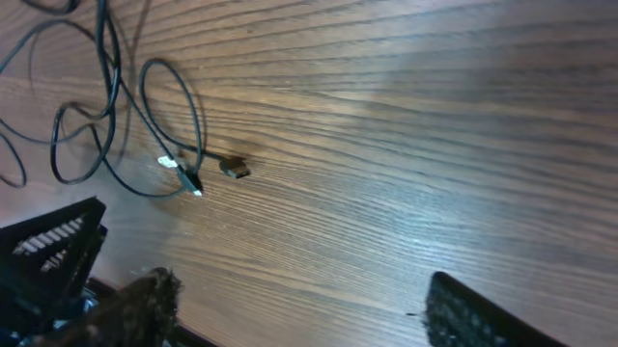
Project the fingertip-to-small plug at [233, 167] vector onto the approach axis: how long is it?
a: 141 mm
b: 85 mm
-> a
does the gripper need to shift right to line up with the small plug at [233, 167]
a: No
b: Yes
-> a
